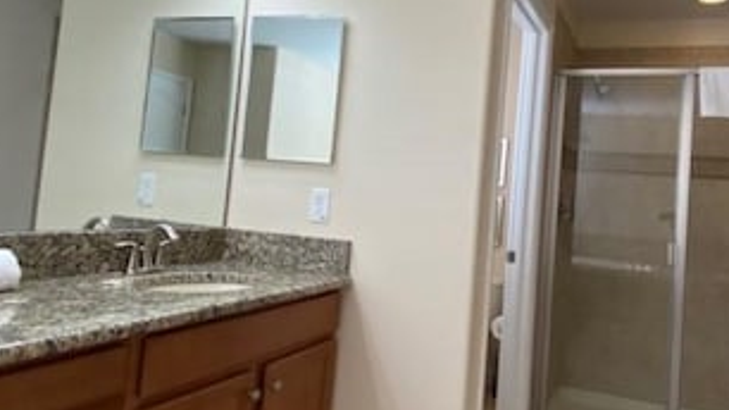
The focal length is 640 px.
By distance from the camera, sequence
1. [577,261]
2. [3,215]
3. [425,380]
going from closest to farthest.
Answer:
[3,215], [425,380], [577,261]

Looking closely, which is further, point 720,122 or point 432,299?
point 720,122

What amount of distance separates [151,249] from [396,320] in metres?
0.81

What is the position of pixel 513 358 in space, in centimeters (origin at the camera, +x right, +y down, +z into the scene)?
(73, 73, 305)

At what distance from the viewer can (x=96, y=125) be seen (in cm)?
206

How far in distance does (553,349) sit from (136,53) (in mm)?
2487

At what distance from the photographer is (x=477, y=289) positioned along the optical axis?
2.06m

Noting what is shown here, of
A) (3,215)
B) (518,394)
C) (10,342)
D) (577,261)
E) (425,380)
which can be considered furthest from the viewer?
(577,261)

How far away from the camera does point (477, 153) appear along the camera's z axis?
200 cm

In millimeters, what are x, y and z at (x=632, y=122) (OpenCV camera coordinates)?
(1535, -467, 3463)

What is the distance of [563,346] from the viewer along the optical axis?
353cm

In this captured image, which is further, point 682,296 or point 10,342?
point 682,296

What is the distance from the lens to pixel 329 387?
2177mm

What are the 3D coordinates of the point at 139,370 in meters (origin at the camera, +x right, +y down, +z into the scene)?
(-0.47, 0.35, 1.45)

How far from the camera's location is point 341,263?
7.21ft

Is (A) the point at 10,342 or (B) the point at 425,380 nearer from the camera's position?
(A) the point at 10,342

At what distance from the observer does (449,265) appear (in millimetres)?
2043

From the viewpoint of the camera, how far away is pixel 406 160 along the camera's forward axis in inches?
83.1

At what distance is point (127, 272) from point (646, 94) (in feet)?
9.01

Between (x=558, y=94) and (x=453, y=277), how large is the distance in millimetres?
1547

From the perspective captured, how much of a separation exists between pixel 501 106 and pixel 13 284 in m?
1.51

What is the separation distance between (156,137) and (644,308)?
2724mm

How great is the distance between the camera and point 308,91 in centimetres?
228
